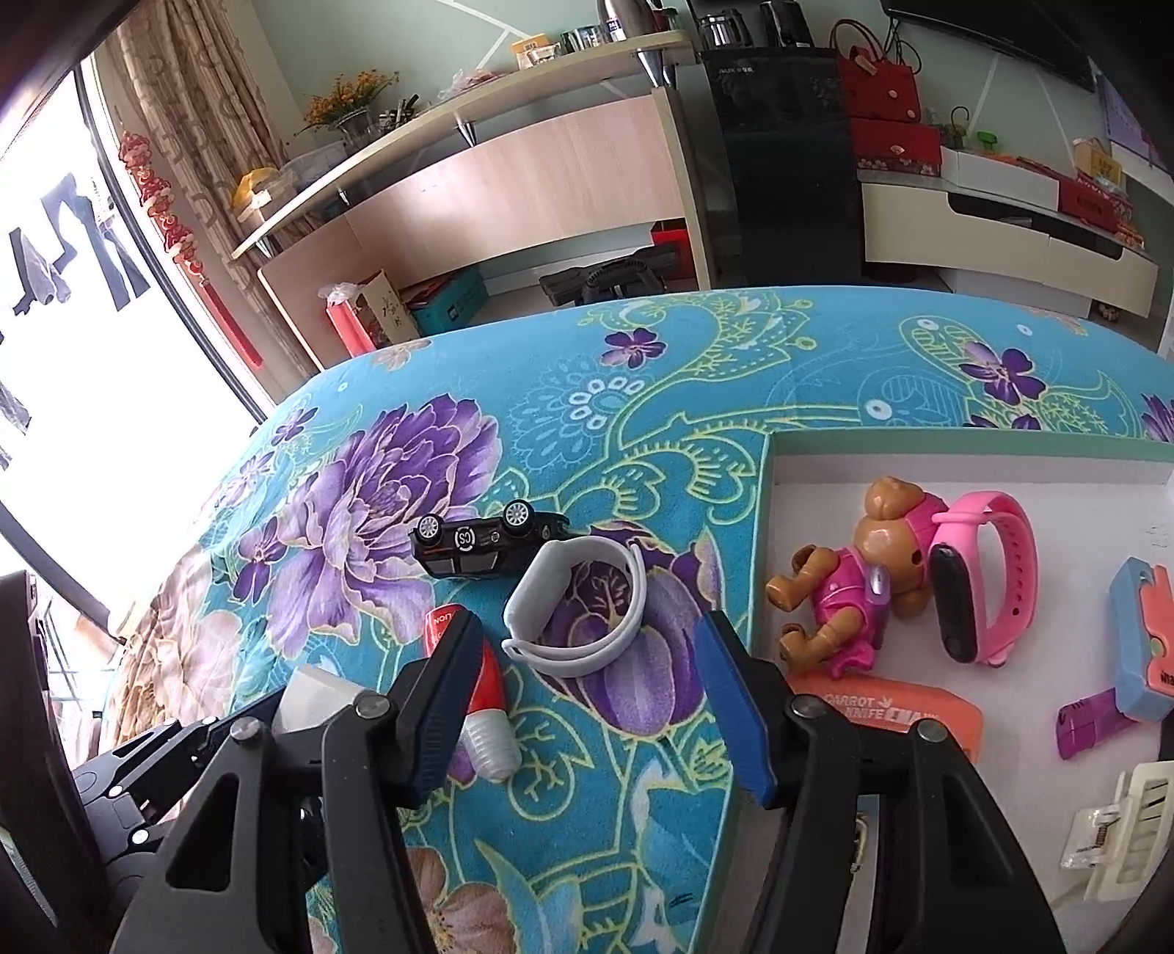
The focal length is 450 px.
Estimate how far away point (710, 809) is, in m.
0.117
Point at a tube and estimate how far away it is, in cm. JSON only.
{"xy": [486, 737], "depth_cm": 14.1}
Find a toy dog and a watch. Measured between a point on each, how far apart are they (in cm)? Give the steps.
Toy dog: at (853, 584), depth ≈ 12.1 cm
Watch: at (544, 584), depth ≈ 16.8 cm
Gap across the image ≈ 9.9 cm
Depth gap = 16.8 − 12.1 = 4.7 cm
Straight-line distance = √(gap across the image² + depth gap²) = √(9.9² + 4.7²) = 11.0 cm
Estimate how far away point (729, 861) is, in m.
0.094
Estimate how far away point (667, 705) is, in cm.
14.6
